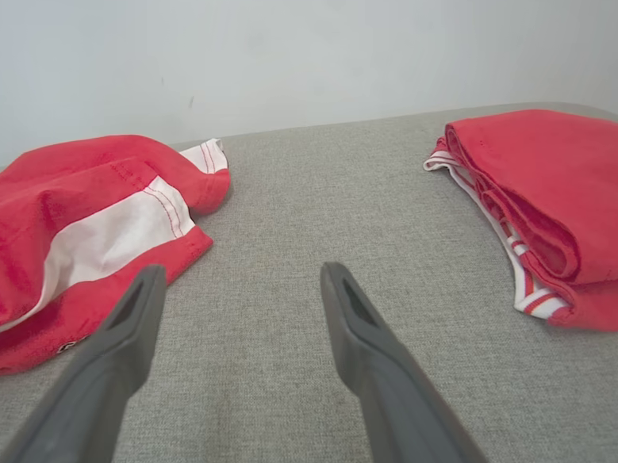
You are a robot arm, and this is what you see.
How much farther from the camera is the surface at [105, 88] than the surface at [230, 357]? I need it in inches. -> 13.7 in
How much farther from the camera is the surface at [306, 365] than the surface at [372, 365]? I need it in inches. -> 3.9 in
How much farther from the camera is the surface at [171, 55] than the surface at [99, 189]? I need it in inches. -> 11.6 in
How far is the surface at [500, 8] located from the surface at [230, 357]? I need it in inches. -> 21.4 in
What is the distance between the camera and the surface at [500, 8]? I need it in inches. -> 20.4 in
